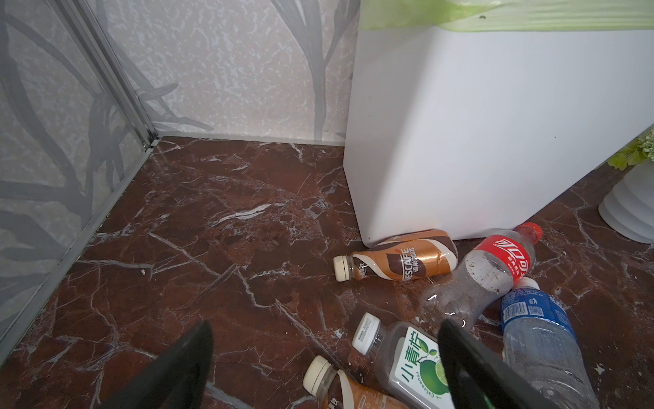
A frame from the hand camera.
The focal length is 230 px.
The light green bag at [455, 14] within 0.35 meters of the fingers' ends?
Yes
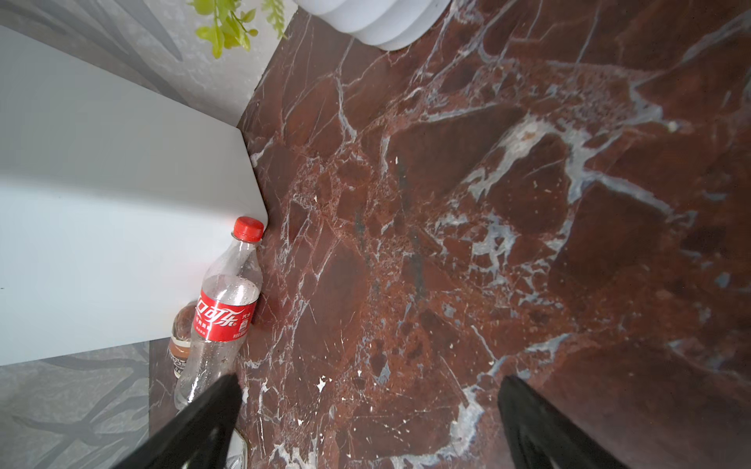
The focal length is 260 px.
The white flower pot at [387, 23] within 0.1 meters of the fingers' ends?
No
